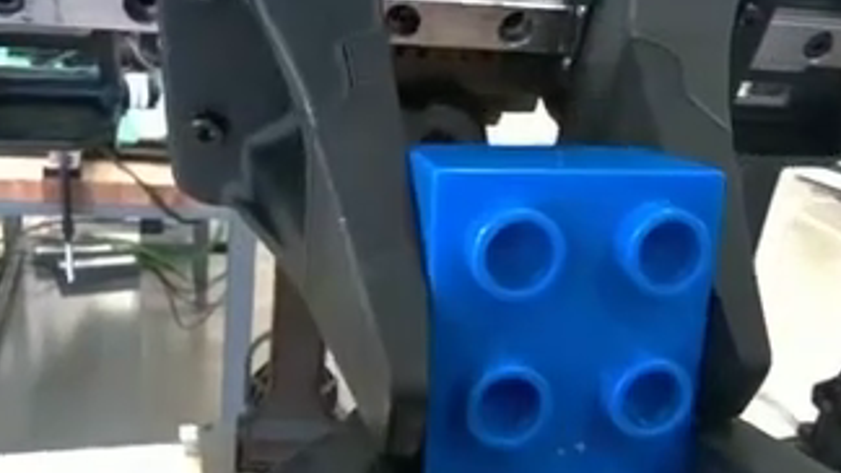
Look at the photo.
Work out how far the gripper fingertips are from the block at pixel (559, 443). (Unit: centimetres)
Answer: 1.5 centimetres
